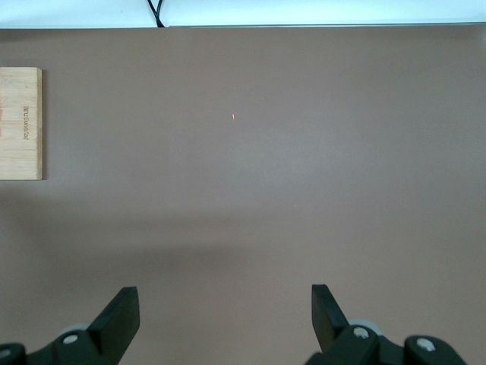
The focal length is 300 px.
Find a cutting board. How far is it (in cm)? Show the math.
Location: (20, 83)
Edges: (21, 68), (21, 179)
Span in pixels = 179 - 68 = 111 px
Physical span: about 23.6 cm
Distance = focal length * physical span / span in pixels = 300 * 23.6 / 111 = 63.8 cm
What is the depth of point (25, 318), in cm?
63.1
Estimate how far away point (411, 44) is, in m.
0.623
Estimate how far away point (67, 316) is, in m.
0.630
